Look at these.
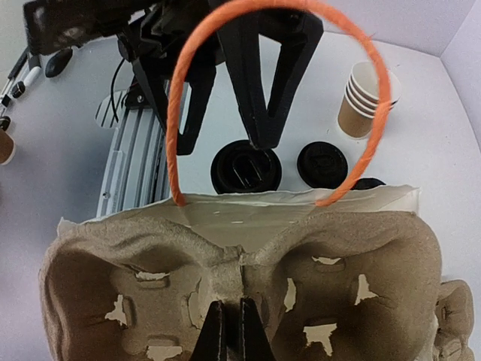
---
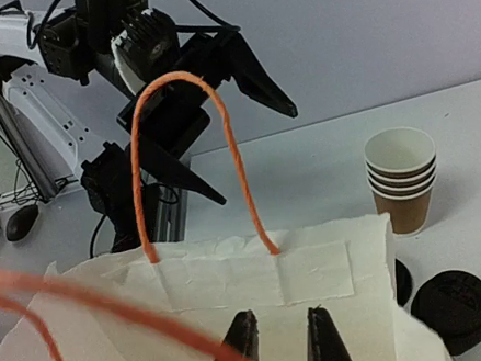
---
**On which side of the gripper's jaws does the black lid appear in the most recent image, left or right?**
Right

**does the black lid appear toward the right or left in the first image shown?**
Right

